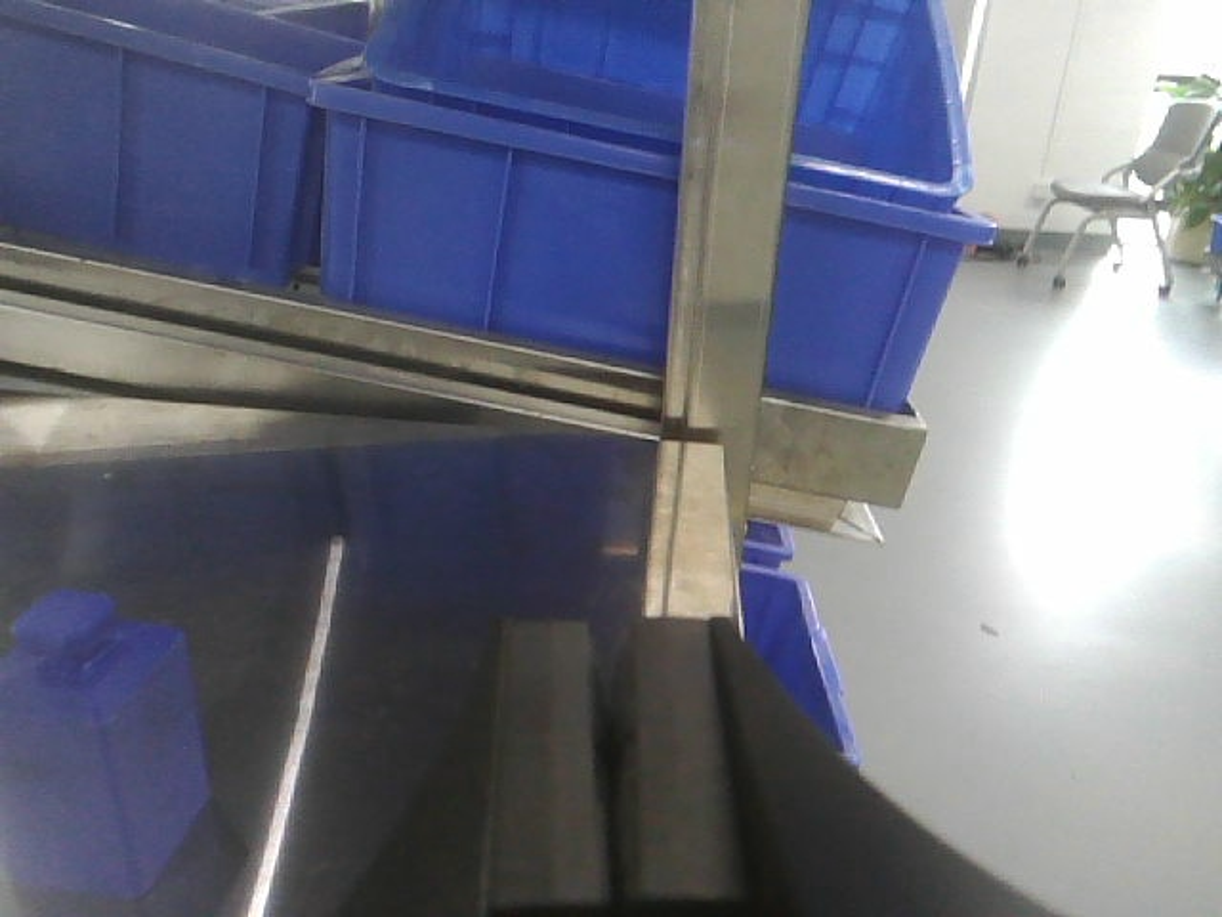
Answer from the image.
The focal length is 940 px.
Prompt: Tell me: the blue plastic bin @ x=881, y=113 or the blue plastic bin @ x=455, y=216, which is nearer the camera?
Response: blue plastic bin @ x=455, y=216

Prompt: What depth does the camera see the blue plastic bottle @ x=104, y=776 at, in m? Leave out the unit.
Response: 0.276

